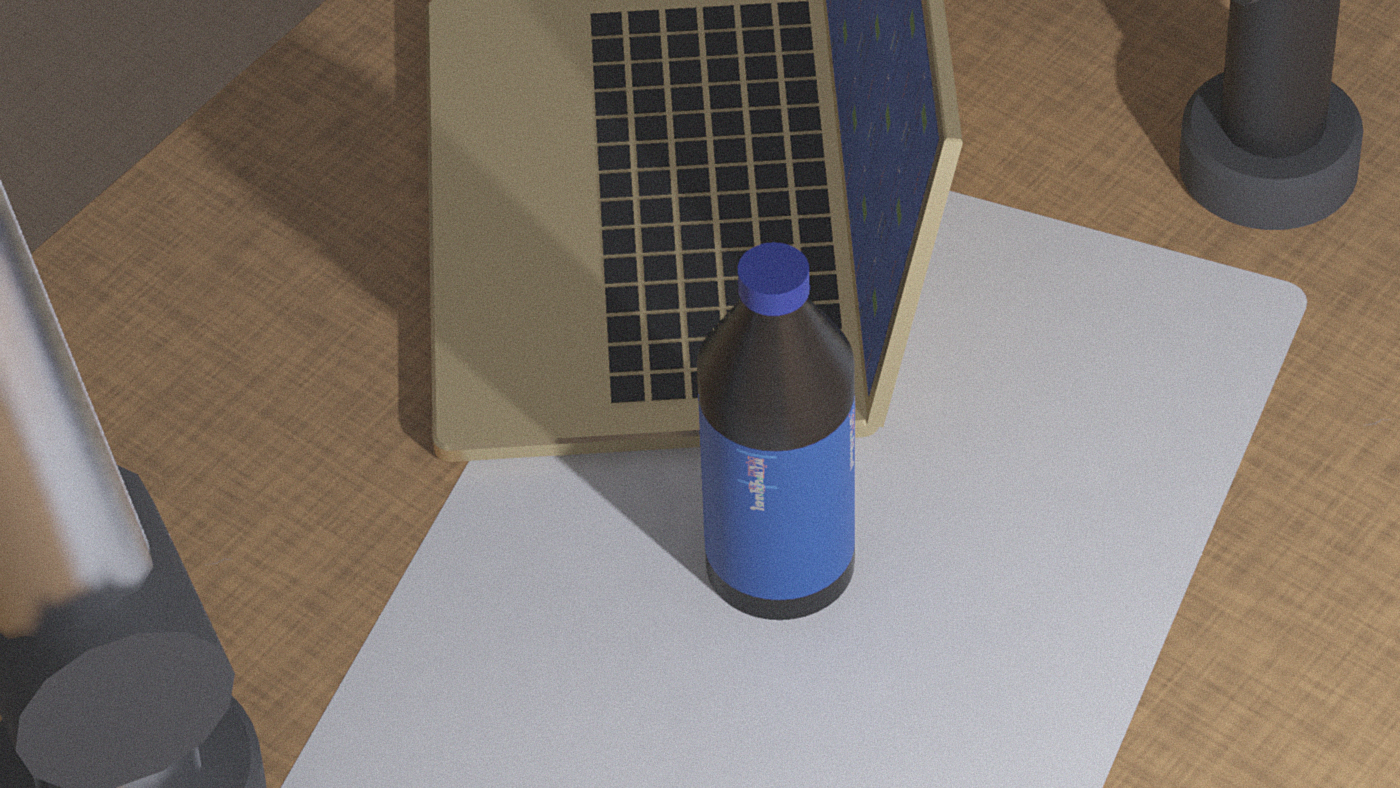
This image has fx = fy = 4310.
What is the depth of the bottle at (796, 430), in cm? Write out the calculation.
Real size ≈ 6.7 cm
Edge pixels: (700, 433), (854, 429)
Size in pixels = √((854 - 700)² + (433 - 429)²) = 154 px
Distance = focal length · real size / size in pixels = 4310 · 6.7 / 154 = 187.5 cm
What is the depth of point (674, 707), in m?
1.908
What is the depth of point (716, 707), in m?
1.907
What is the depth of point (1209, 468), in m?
1.990
